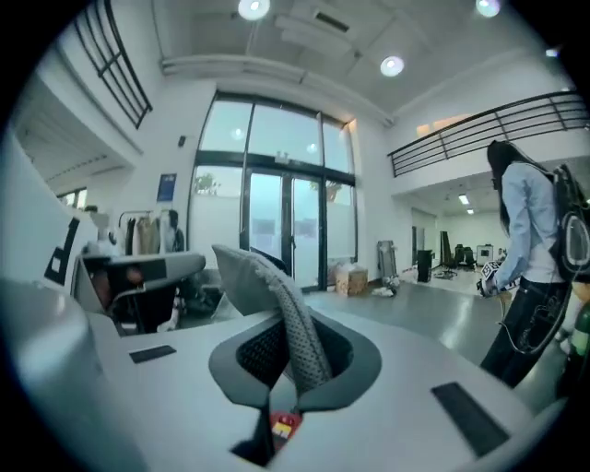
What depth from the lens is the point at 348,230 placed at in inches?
130.04

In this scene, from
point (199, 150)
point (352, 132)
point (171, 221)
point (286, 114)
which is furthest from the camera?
point (352, 132)

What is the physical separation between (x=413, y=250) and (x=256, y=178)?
5.538 metres

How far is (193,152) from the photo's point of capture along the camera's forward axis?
1868mm

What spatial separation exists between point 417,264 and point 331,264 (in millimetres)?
3741

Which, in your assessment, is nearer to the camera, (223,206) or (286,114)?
(223,206)

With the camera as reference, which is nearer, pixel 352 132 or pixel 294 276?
pixel 294 276

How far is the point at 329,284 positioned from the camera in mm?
3074

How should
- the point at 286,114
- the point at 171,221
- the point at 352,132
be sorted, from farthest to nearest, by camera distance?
the point at 352,132
the point at 286,114
the point at 171,221

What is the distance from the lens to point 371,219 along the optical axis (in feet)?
10.558

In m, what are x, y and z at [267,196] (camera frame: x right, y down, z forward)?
(-0.629, -0.801, 2.574)

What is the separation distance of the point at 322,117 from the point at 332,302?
179.78 inches

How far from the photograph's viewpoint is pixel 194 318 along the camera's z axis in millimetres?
1617

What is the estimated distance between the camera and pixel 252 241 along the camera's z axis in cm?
247.2

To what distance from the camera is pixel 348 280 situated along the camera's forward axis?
8.789 feet

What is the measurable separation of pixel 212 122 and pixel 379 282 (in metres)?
5.373

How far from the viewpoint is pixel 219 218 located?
2249 millimetres

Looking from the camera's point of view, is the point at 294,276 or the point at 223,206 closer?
the point at 223,206

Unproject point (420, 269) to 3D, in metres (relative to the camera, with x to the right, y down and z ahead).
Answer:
(3.962, 1.029, 3.695)

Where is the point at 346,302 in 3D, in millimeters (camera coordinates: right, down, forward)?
(839, 1188, 2368)

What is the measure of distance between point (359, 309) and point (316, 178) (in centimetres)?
274.9

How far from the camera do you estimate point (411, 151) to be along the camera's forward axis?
289.3 cm

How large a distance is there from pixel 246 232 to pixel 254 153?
1566 millimetres
